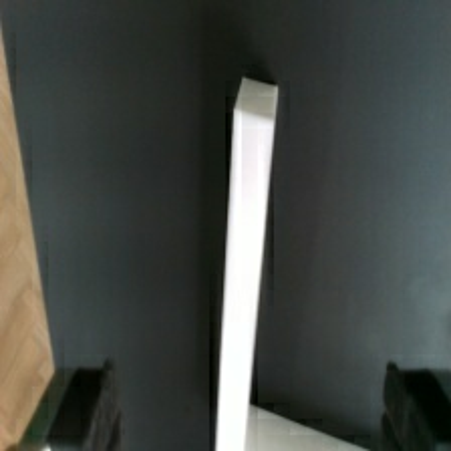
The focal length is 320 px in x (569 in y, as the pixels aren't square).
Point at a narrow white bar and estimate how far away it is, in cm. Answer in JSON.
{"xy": [254, 115], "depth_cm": 15.8}
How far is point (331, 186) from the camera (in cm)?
19.3
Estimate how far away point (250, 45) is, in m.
0.178
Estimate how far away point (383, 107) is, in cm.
17.4
